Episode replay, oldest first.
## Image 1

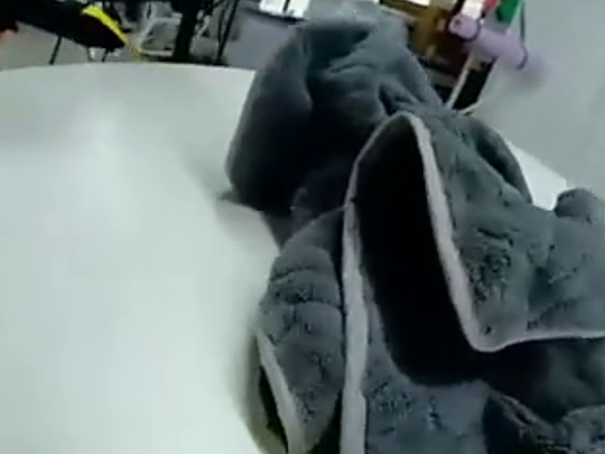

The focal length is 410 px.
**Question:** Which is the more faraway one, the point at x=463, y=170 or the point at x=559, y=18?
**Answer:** The point at x=559, y=18.

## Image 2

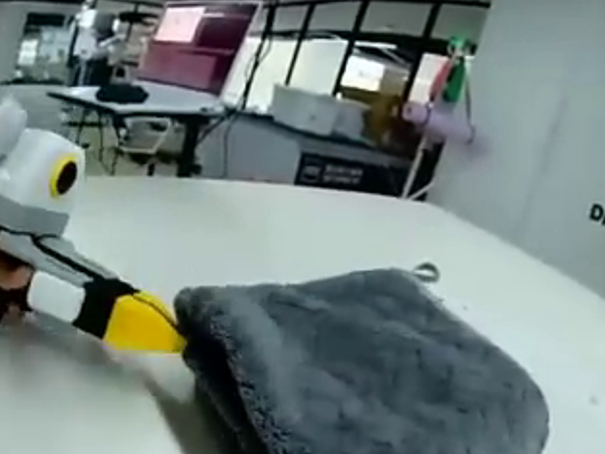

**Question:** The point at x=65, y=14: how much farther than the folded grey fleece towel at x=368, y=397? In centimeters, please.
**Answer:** Roughly 477.1 centimetres.

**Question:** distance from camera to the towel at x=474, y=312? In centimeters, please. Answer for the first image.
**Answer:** Roughly 12.5 centimetres.

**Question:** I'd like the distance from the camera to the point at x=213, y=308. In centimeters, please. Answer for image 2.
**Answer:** Roughly 21.5 centimetres.

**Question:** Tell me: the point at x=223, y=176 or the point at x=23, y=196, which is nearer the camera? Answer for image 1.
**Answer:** The point at x=23, y=196.

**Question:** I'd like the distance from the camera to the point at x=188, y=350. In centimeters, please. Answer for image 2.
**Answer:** Roughly 21.9 centimetres.

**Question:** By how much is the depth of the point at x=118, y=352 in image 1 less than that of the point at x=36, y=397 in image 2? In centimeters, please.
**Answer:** 5.0 centimetres.

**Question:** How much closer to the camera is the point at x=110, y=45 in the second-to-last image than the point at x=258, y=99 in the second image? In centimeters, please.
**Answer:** 556.3 centimetres.

